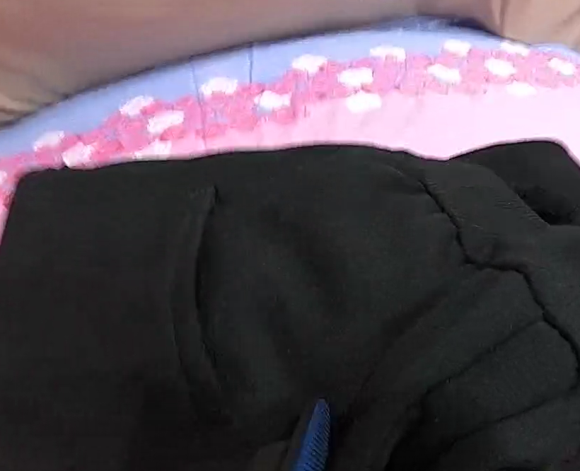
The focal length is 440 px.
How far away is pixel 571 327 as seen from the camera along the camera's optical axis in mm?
93

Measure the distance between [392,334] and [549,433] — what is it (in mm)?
51

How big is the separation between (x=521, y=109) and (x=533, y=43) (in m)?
0.233

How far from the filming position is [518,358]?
0.093 metres

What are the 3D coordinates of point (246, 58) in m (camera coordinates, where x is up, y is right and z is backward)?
(0.210, -0.060, -0.491)

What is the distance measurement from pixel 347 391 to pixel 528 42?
0.603 meters

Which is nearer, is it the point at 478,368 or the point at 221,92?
the point at 478,368

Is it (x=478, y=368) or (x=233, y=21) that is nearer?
(x=478, y=368)

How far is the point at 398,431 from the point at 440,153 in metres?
0.261

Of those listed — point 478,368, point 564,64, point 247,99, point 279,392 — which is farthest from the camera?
point 564,64

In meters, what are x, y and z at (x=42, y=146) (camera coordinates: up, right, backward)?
(0.101, -0.267, -0.406)

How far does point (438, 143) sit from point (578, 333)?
260 millimetres

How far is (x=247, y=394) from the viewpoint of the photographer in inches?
5.02

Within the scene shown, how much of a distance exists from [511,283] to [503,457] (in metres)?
0.047

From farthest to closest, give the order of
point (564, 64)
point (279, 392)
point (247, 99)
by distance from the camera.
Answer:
point (564, 64), point (247, 99), point (279, 392)

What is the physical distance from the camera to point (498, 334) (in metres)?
0.098

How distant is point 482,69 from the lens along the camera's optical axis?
453 millimetres

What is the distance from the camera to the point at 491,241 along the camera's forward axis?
0.401ft

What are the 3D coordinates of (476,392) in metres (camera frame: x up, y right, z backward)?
(-0.036, 0.043, -0.090)

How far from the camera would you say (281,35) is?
51.3 centimetres

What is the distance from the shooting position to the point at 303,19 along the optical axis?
1.623 feet

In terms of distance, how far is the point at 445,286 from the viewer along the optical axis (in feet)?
0.383

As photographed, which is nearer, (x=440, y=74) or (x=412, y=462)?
(x=412, y=462)
